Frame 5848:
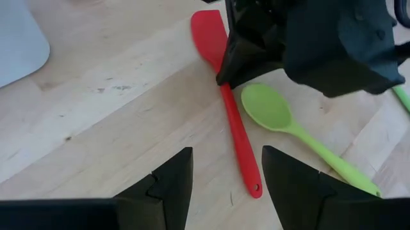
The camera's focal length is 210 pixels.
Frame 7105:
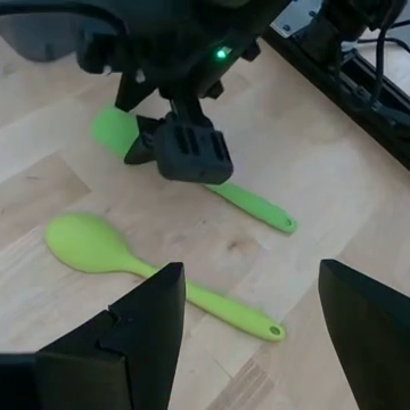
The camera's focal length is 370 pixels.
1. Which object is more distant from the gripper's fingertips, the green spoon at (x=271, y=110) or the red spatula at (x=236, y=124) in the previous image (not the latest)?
green spoon
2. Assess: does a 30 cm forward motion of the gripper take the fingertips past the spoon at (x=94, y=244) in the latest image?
yes
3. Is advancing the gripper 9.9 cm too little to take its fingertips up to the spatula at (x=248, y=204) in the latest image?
yes
